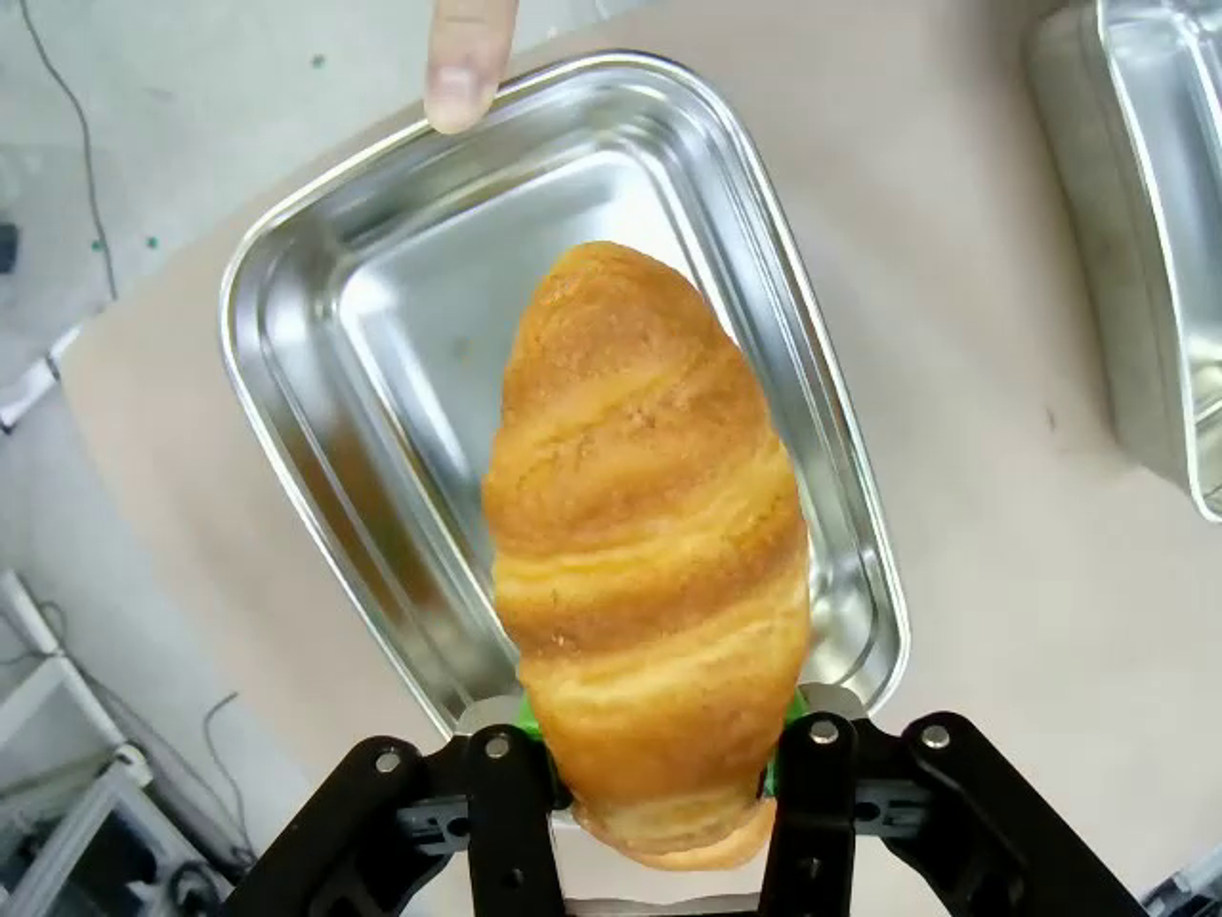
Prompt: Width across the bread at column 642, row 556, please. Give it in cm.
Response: I'd estimate 5.1cm.

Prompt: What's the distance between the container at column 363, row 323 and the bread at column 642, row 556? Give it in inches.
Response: About 5.2in apart.

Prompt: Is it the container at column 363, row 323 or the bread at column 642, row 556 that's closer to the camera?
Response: The bread is closer to the camera.

